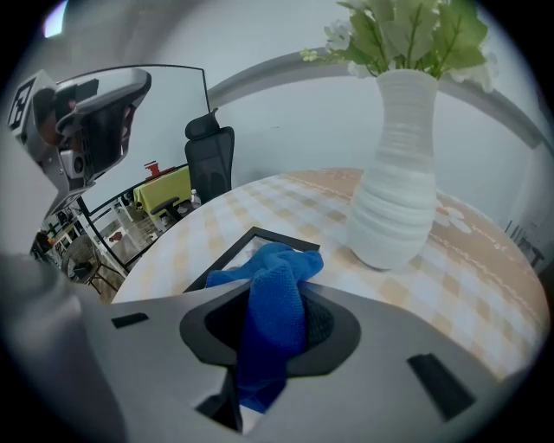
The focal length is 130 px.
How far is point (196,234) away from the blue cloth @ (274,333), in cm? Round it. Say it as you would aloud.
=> Twenty-three centimetres
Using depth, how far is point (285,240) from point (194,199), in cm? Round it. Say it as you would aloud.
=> Ninety-three centimetres
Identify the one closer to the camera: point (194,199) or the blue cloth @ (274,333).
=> The blue cloth @ (274,333)
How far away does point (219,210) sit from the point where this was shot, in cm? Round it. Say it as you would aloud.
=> Thirty-one centimetres
